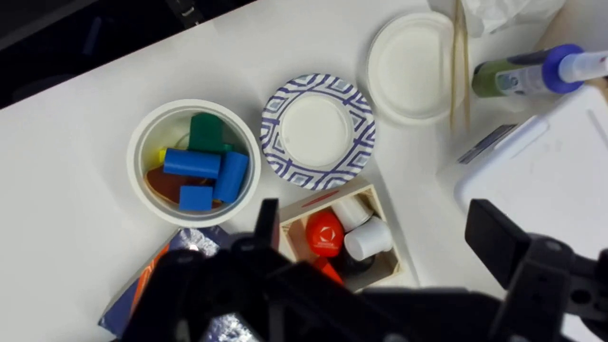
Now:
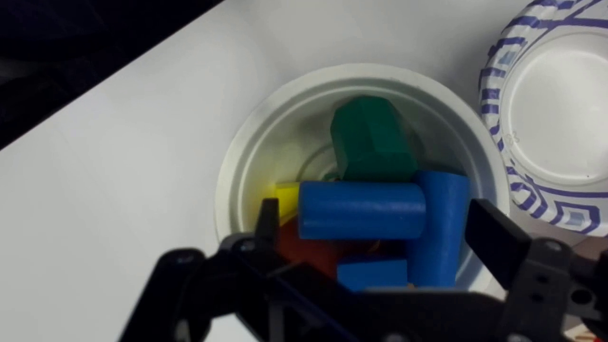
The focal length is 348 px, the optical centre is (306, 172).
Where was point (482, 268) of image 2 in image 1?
[248, 195]
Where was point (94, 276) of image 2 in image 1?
[56, 184]
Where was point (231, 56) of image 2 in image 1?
[146, 77]
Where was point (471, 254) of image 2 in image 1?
[245, 189]
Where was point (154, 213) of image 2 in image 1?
[95, 153]
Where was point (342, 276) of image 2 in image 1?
[185, 192]
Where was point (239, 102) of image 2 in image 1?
[148, 102]
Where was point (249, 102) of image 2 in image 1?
[154, 103]
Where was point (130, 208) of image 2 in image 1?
[81, 149]
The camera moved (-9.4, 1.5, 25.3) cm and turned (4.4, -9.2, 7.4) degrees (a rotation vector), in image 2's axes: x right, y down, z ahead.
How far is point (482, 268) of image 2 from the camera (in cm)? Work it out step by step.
Match in image 1: (248, 195)
Lens distortion: small
Corrected for the turn = (248, 195) rotated by (-4.4, 9.2, -7.4) degrees = (309, 225)
Disparity in x = 309 - 482 = -173 px
Pixels from centre = 309 - 306 = 3 px
Depth = (focal length × move right - pixels from centre × move ahead) / disparity = (348 × (-9.4) - 3 × 25.3) / (-173) = (-3271.2 - 75.9) / (-173) = -3347.1 / (-173) = 19.3 cm
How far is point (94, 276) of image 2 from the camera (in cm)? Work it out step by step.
Match in image 1: (56, 184)
Lens distortion: small
Corrected for the turn = (56, 184) rotated by (-4.4, 9.2, -7.4) degrees = (136, 235)
Disparity in x = 136 - 94 = 42 px
Pixels from centre = 136 - 306 = -170 px
Depth = (focal length × move right - pixels from centre × move ahead) / disparity = (348 × (-9.4) - (-170) × 25.3) / 42 = (-3271.2 - (-4301)) / 42 = 1029.8 / 42 = 24.5 cm
